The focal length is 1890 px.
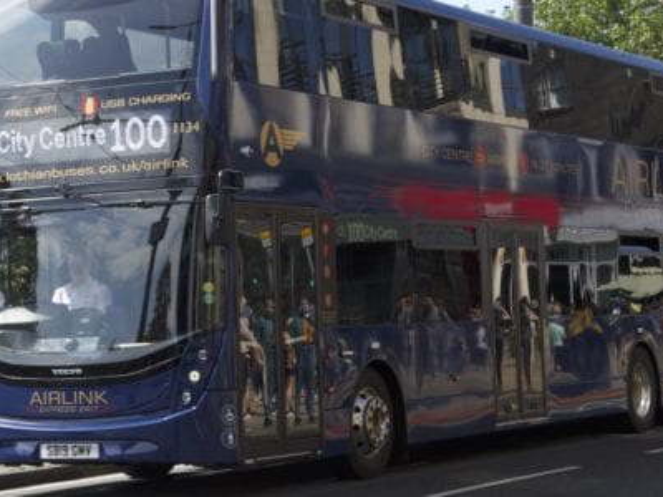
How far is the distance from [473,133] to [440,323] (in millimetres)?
2037

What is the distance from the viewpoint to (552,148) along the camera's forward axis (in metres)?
19.5

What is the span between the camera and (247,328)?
45.8 feet

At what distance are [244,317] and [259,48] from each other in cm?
211

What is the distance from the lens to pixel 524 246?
18613mm

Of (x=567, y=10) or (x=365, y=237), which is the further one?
(x=567, y=10)

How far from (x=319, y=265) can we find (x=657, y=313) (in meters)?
7.76

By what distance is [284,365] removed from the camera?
14.5 metres

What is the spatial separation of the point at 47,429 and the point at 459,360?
4.77 m

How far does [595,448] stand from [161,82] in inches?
291

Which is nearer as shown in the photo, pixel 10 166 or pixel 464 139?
pixel 10 166

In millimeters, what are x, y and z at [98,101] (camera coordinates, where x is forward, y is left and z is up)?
(13987, 1731, 1092)

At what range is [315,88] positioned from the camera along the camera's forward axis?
15269 millimetres

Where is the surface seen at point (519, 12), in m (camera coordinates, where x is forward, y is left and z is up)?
(25.51, -2.52, 3.17)

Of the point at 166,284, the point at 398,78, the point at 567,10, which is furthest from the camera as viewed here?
the point at 567,10

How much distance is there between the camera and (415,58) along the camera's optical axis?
55.6 ft

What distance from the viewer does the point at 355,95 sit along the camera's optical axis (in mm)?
15880

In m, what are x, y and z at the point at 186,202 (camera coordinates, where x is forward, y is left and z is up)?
(13.64, 1.05, 0.33)

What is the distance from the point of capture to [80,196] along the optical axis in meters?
13.9

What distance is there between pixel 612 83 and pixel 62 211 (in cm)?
903

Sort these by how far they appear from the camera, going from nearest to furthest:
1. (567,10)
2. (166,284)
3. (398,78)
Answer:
(166,284) < (398,78) < (567,10)

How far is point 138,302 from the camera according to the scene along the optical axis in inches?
532

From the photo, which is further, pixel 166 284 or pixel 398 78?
pixel 398 78
